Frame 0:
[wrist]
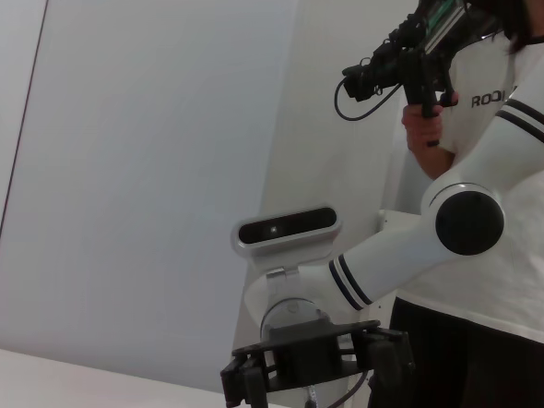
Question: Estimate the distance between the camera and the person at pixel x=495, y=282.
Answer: Approx. 1.048 m

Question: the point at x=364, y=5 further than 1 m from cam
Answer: Yes

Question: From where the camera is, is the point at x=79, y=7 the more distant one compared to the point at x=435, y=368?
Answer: No

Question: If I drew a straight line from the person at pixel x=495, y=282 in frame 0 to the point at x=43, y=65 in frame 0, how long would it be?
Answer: Approx. 0.876 m

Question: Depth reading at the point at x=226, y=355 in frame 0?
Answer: Approx. 0.923 m

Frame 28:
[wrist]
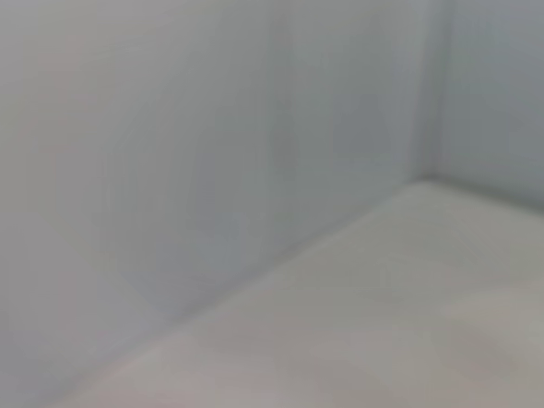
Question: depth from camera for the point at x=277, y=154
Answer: Approx. 0.693 m

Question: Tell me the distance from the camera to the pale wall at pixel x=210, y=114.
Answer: Approx. 0.589 m

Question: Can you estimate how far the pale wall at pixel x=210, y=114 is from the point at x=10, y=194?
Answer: Approx. 0.217 m

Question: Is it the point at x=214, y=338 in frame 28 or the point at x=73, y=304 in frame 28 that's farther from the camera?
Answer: The point at x=214, y=338 in frame 28

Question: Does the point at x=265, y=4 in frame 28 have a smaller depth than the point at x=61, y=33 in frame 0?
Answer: Yes

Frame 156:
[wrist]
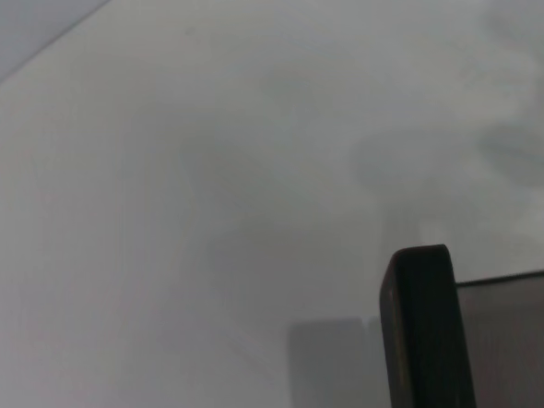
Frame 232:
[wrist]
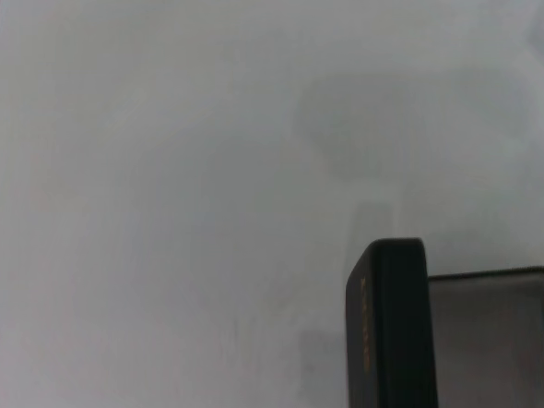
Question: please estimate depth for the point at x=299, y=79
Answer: Approx. 0.407 m

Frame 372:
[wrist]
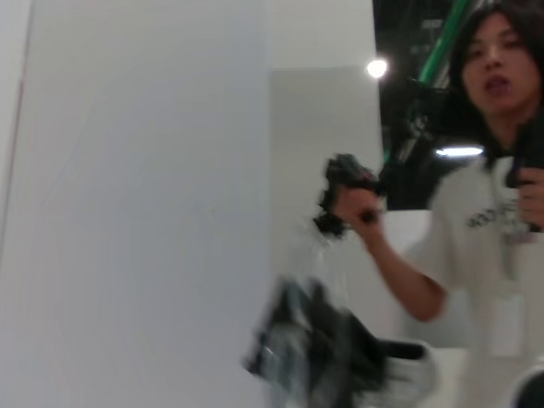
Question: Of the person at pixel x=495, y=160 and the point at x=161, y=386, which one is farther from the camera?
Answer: The person at pixel x=495, y=160

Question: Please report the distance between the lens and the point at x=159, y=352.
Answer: Approx. 0.811 m

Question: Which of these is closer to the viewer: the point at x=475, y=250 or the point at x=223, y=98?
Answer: The point at x=223, y=98

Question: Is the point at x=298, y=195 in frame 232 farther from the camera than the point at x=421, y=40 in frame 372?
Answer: No

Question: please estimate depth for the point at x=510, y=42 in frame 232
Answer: Approx. 0.389 m

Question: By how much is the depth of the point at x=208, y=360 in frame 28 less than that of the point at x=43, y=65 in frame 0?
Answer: 0.312 m

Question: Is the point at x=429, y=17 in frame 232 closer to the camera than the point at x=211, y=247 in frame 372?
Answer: Yes

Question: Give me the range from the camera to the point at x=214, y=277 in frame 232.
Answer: Approx. 0.395 m

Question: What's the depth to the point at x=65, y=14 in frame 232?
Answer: Approx. 0.480 m

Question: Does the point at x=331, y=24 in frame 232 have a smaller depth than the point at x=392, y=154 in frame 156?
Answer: Yes

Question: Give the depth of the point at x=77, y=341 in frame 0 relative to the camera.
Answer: Approx. 0.898 m

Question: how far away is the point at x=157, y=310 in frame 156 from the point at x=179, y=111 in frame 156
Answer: Approx. 0.216 m

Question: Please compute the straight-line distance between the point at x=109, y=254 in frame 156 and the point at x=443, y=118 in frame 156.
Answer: Approx. 0.347 m

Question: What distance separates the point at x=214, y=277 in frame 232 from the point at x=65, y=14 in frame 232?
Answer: Approx. 0.267 m

